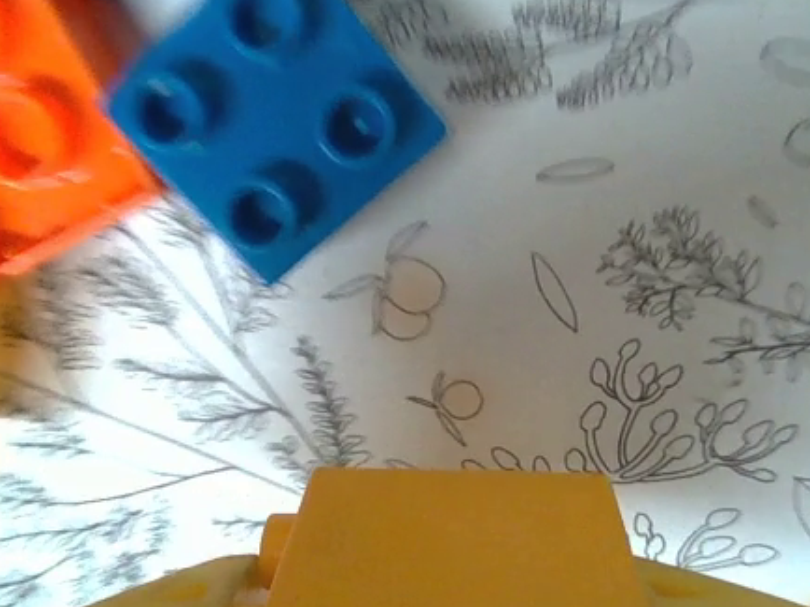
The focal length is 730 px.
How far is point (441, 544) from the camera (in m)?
0.077
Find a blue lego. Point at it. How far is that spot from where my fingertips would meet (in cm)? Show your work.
Where the fingertips would meet: at (431, 591), depth: about 9.3 cm
Blue lego: at (277, 116), depth: about 8.7 cm
Ahead = object depth - fingertip depth = 8.7 - 9.3 = -0.6 cm
Right of the fingertips: about -1.9 cm
Down from the fingertips: about -5.9 cm
Total distance = sqrt(ahead^2 + right^2 + down^2) = sqrt((-0.6)^2 + (-1.9)^2 + (-5.9)^2) = 6.2 cm
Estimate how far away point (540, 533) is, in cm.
7.9
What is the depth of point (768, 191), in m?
0.106
